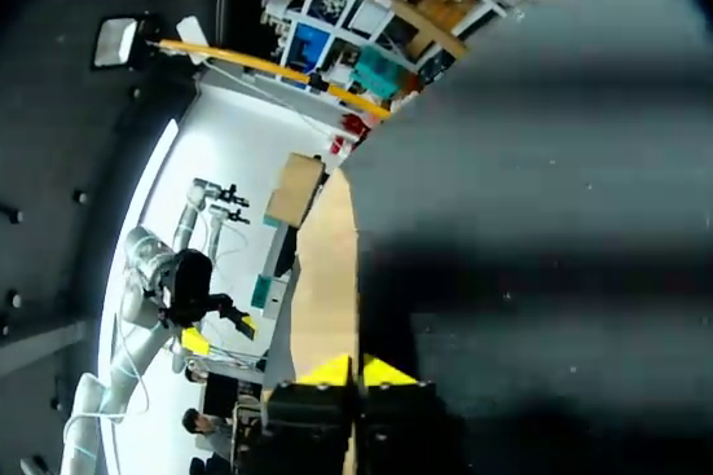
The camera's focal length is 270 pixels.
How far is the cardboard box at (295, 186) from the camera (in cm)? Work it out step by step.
Physical span ≈ 34.7 cm
Edge pixels: (282, 220), (308, 157)
Apparent span = sqrt((308 - 282)^2 + (220 - 157)^2) = 68 px
Depth = focal length * physical span / apparent span = 270 * 34.7 / 68 = 137.8 cm
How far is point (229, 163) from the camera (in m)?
2.992
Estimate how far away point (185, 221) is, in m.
1.178
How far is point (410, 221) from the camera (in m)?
0.257
